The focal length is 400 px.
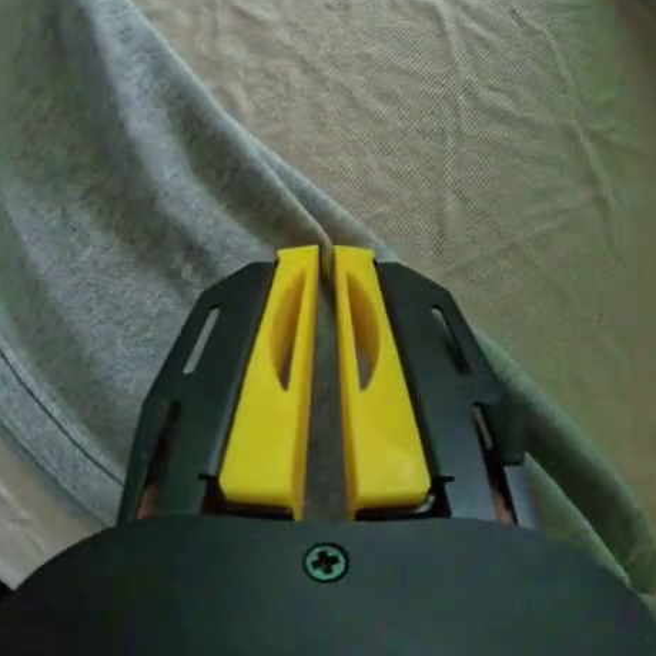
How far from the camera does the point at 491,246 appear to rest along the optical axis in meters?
0.201

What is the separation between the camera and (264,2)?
18.6cm

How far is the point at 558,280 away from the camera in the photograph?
0.203 metres

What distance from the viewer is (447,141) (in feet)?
0.641

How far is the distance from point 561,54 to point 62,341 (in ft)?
1.164

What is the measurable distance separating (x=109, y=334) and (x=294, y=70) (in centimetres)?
18.1

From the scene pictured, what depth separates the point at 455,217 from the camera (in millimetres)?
200

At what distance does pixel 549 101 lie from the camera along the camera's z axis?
191 mm

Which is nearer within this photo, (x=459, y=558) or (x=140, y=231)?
(x=459, y=558)

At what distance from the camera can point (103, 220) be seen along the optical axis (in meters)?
0.199

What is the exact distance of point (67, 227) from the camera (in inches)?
7.86

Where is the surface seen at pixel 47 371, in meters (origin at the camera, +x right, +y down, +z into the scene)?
(-0.168, 0.033, 0.207)

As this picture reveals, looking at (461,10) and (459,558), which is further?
(461,10)

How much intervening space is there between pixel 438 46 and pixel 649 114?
156mm

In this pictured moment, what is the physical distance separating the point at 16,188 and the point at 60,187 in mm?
38

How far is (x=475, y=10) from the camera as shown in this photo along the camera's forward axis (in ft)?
0.606

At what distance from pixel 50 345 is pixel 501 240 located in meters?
0.266

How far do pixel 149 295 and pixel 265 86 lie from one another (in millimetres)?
133

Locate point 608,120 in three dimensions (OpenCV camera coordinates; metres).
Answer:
(0.179, -0.122, 0.191)

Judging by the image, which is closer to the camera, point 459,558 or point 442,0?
point 459,558

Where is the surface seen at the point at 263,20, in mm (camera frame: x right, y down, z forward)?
(-39, -180, 188)
